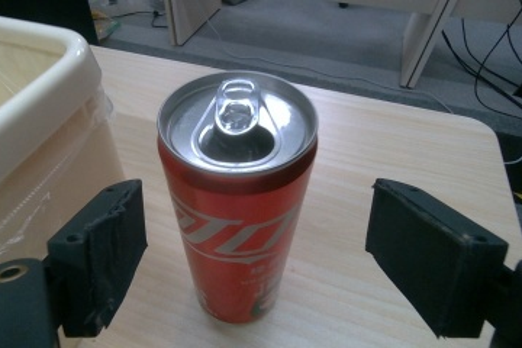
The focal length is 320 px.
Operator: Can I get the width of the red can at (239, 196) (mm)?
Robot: 47 mm.
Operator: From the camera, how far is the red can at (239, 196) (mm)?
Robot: 98 mm.
